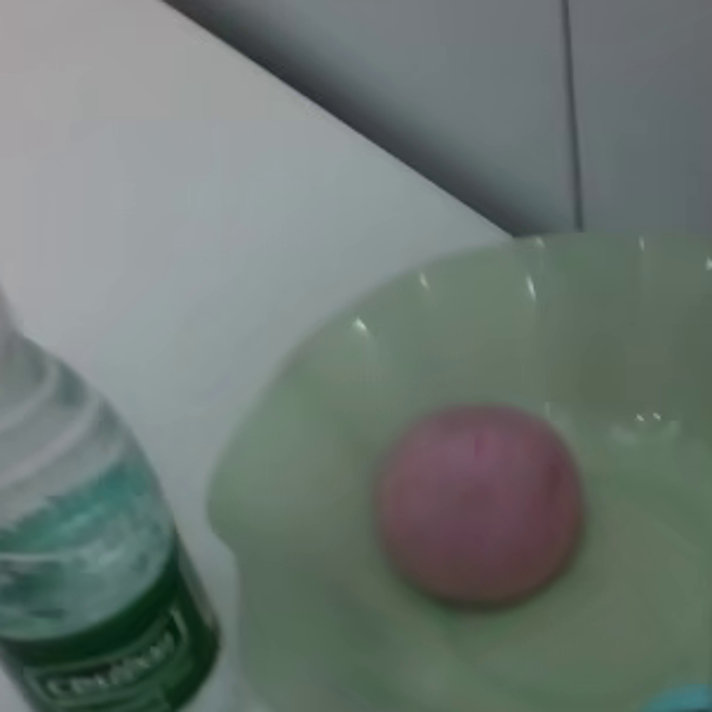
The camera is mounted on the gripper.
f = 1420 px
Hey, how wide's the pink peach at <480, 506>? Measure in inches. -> 2.5 inches
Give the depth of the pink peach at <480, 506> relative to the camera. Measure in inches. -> 16.4 inches
